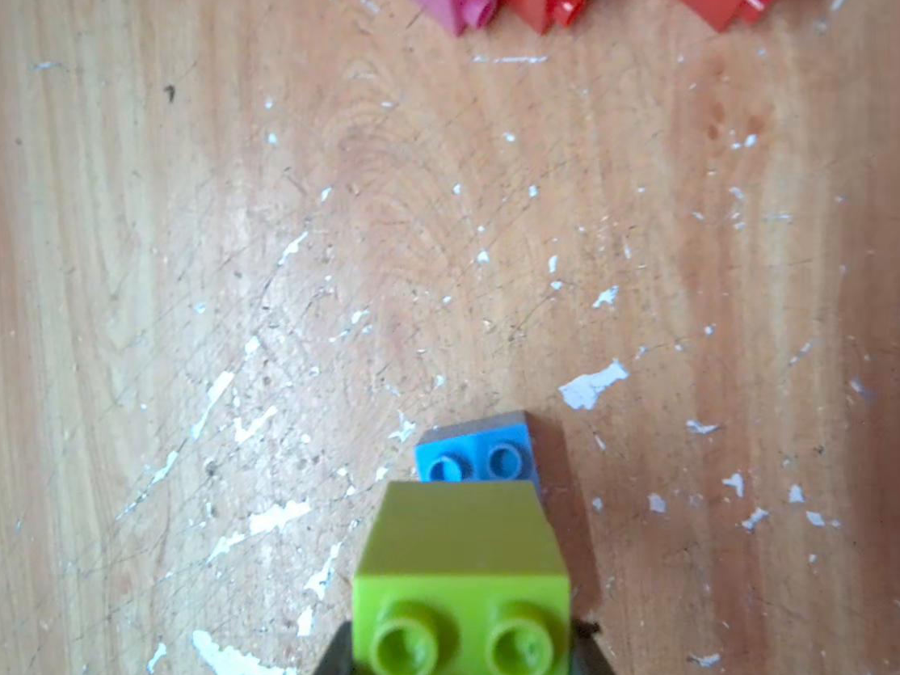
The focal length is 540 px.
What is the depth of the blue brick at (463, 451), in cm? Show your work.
True span ≈ 3.2 cm
Edge pixels: (414, 451), (533, 451)
Span in pixels = 533 − 414 = 119 px
Depth = focal length × true span ÷ span in pixels = 540 × 3.2 ÷ 119 = 14.5 cm
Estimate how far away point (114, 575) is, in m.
0.179
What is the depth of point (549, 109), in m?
0.160
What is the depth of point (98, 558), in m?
0.180
